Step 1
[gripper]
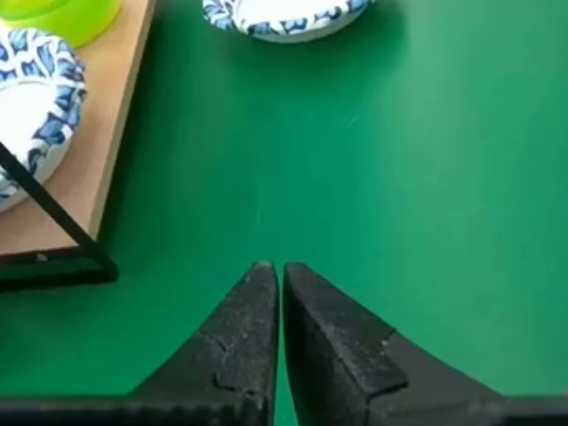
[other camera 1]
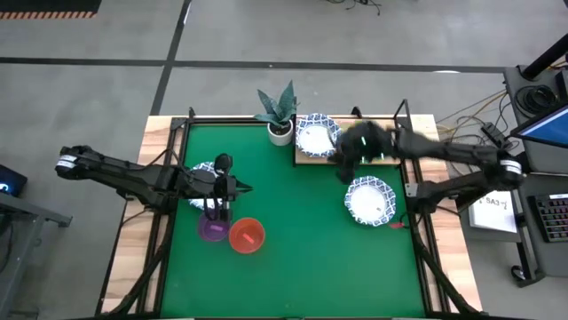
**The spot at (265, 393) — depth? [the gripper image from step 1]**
approx. 6.2 centimetres

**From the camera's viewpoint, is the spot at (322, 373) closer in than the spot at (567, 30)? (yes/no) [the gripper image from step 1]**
yes

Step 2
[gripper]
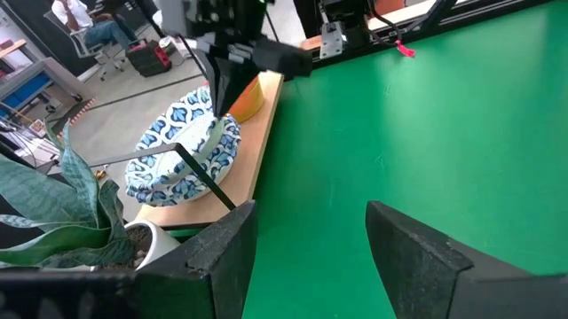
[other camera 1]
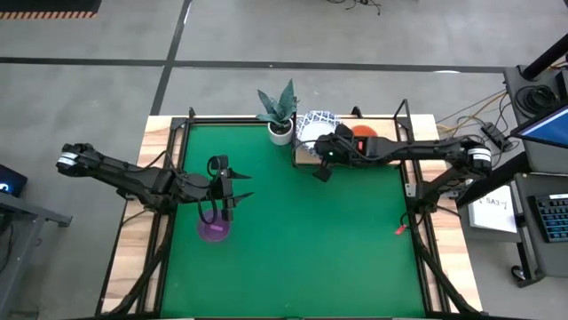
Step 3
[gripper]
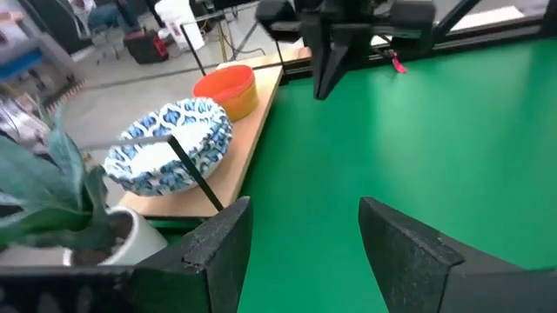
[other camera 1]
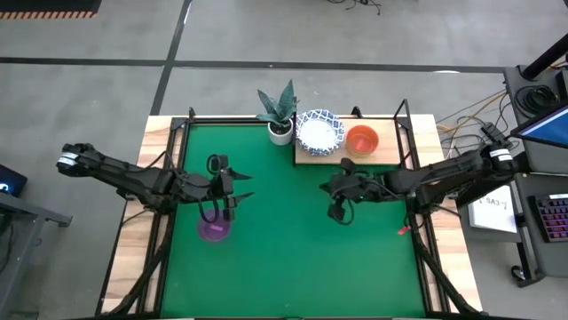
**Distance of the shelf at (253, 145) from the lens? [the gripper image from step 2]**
approx. 46.0 centimetres

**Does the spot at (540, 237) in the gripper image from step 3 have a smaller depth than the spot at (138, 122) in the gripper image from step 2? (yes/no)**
yes

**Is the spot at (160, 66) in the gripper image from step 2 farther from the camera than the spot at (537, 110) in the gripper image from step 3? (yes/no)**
yes

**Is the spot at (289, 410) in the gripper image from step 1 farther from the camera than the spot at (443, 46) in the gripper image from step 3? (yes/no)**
no

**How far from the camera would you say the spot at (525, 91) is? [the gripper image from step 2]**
approx. 39.4 centimetres

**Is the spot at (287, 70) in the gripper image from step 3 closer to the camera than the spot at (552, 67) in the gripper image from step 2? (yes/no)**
no

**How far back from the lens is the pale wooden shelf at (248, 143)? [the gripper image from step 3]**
approx. 45.9 centimetres

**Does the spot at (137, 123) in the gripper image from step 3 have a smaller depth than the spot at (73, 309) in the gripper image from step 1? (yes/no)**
no

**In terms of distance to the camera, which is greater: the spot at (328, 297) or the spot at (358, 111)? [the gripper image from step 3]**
the spot at (358, 111)

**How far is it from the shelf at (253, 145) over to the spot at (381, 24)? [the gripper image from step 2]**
approx. 42.8 centimetres

